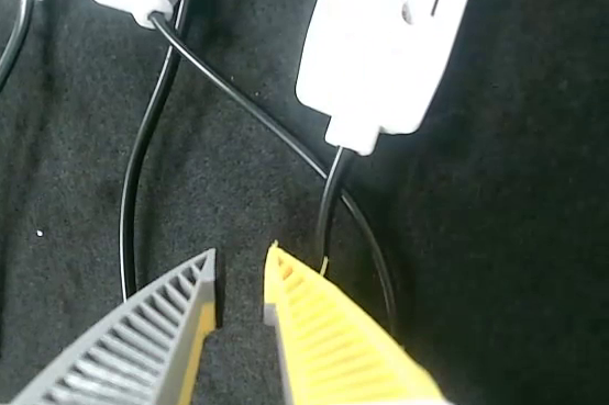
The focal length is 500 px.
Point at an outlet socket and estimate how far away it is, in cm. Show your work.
Pixel: (389, 29)
Endpoints: (314, 9), (449, 53)
Span in the image = sqrt((449 - 314)^2 + (53 - 9)^2) = 142 px
Real span: about 3.4 cm
Depth = focal length * real span / span in the image = 500 * 3.4 / 142 = 12.0 cm
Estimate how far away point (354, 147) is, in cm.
12.3
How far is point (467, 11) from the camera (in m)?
0.13
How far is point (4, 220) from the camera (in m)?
0.18
